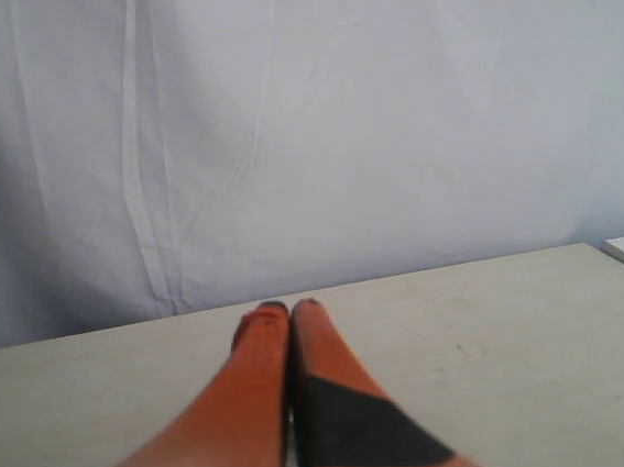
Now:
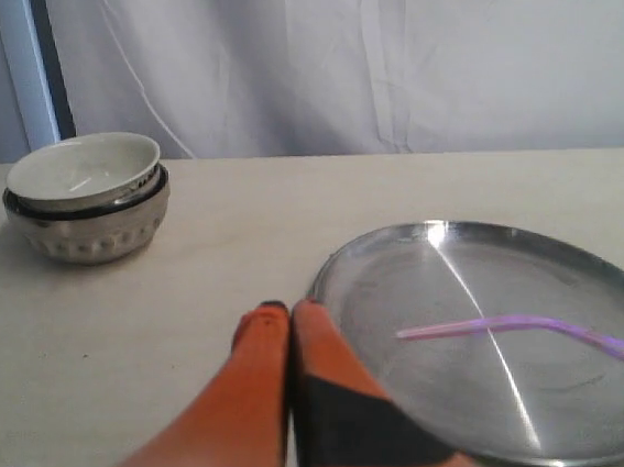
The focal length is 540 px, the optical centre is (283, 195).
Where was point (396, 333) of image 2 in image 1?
out of view
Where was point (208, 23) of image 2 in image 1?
out of view
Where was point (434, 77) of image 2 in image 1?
[200, 237]
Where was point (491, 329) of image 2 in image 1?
out of view
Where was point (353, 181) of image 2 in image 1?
[126, 367]
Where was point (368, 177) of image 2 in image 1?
[141, 358]
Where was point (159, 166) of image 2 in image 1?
out of view
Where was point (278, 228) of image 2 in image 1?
[42, 458]
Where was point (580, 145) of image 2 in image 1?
[330, 278]
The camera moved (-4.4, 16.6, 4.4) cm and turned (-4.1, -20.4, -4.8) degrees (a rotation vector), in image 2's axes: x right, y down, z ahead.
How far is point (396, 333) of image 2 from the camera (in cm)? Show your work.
Same point in image 1: out of view, so can't triangulate
Depth by eye ≈ 40.1 cm
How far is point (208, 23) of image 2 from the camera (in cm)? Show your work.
Same point in image 1: out of view, so can't triangulate
Depth by eye ≈ 69.8 cm
